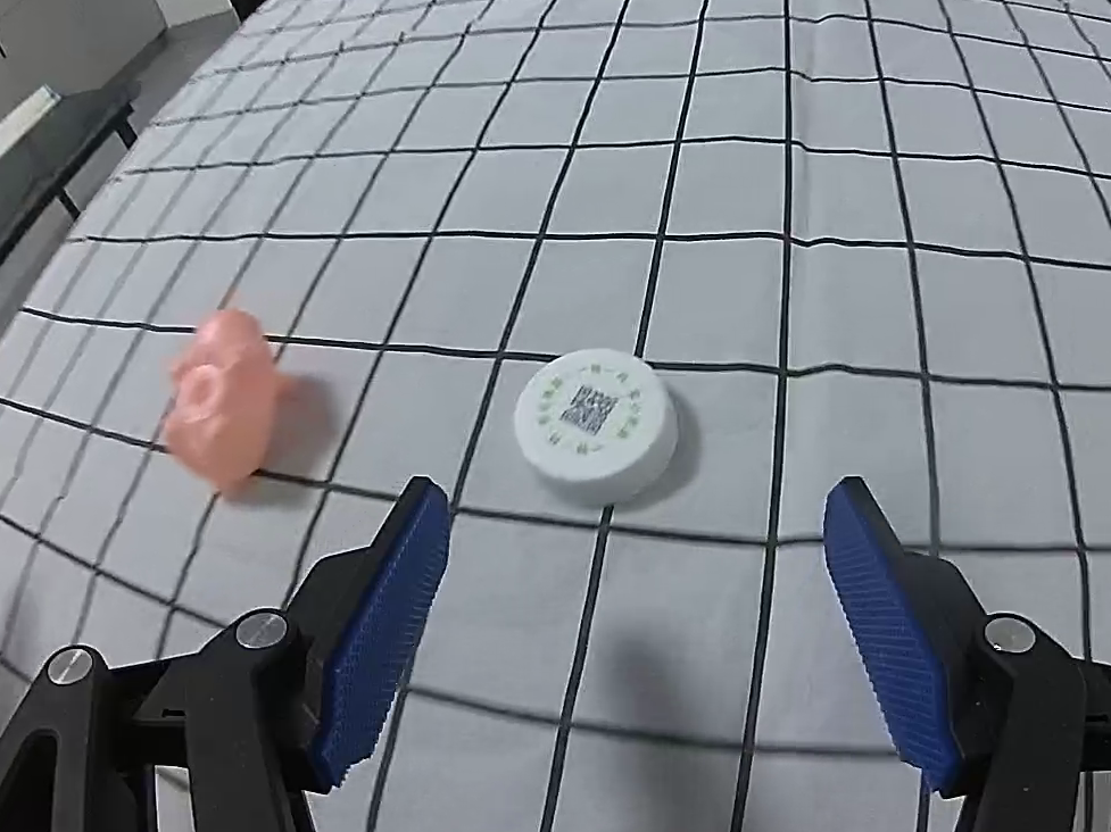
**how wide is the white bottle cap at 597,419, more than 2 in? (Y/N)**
N

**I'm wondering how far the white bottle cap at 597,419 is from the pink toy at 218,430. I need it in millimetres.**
Around 100 mm.

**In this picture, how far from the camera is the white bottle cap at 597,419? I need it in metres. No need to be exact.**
Close to 0.16 m.

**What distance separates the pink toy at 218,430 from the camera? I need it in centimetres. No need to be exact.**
Roughly 16 cm from the viewpoint.

